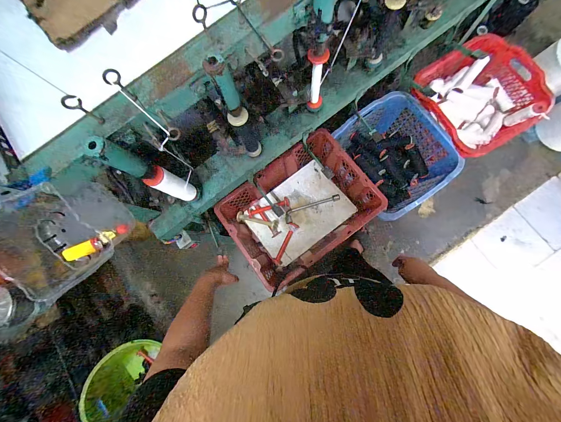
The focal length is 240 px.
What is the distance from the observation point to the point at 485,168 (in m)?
1.217

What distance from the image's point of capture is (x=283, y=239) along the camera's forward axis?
895mm

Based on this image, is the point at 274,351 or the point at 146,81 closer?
the point at 274,351

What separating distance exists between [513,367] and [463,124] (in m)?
1.116

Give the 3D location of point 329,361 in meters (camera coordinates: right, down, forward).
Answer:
(0.043, 0.130, 0.208)

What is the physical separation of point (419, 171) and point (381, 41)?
578 mm

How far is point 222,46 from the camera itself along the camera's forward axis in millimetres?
353

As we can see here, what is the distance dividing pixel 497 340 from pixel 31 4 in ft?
2.436

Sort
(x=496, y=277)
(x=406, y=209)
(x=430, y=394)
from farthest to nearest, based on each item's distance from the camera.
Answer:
(x=496, y=277)
(x=406, y=209)
(x=430, y=394)

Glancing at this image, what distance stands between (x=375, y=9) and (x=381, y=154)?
0.532m

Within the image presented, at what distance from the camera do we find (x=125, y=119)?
354 mm

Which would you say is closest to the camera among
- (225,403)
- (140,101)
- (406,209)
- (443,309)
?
(225,403)

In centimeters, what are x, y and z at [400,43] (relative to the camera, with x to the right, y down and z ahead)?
(32.5, -45.1, 64.7)

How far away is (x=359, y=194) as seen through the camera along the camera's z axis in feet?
2.792

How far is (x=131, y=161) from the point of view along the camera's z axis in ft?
1.267

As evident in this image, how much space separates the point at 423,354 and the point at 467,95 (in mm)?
1158

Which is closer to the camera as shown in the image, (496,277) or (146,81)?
(146,81)

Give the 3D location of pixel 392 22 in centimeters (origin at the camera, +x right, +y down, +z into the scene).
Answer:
(27.5, -46.4, 59.1)

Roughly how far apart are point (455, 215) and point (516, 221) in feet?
0.900

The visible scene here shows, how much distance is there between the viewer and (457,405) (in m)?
0.158

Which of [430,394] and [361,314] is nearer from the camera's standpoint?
[430,394]

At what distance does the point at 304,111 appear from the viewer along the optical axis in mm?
637

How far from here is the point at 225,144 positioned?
56.7cm
